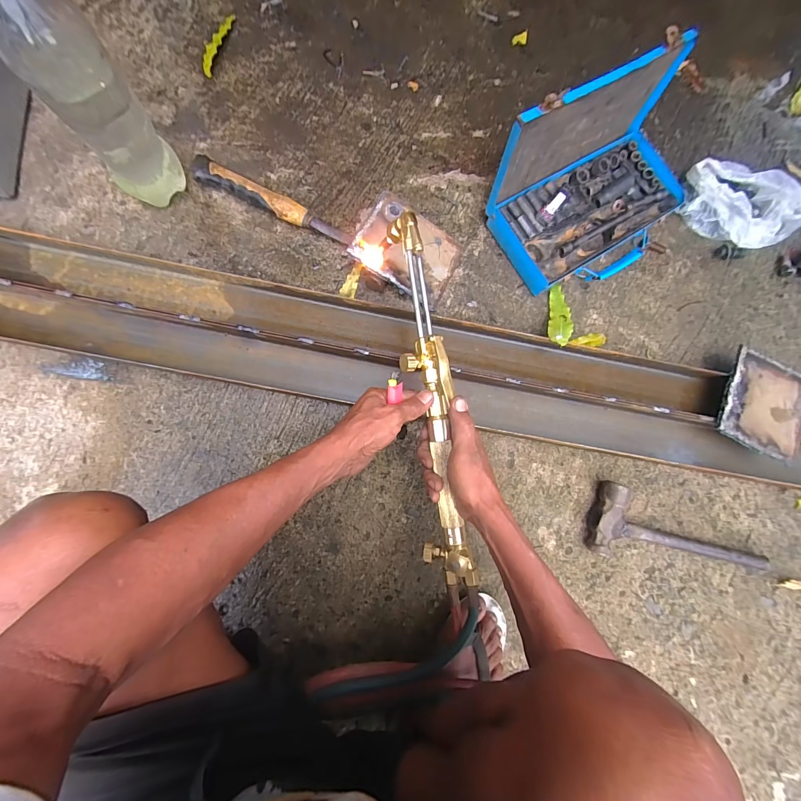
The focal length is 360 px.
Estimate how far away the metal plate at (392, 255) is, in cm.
54.6
